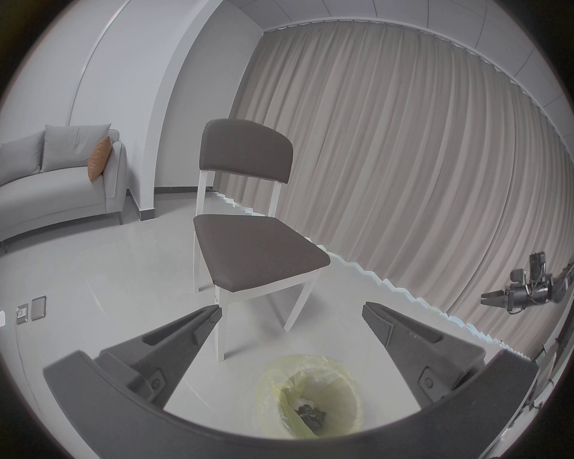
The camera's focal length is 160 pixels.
(1) Is point x=321, y=116 nearer to the point the photo was taken from than point x=166, y=177?
Solution: yes
(2) So how far away from us is point x=204, y=101 in this picture (m)? Round it.
Solution: ~1.5 metres
(3) What's the depth of point x=278, y=338 in this frame (m)? Round it.
Solution: ~0.6 metres
(4) Between point x=372, y=167 and point x=299, y=260, which is further from where the shot was taken?
Solution: point x=372, y=167
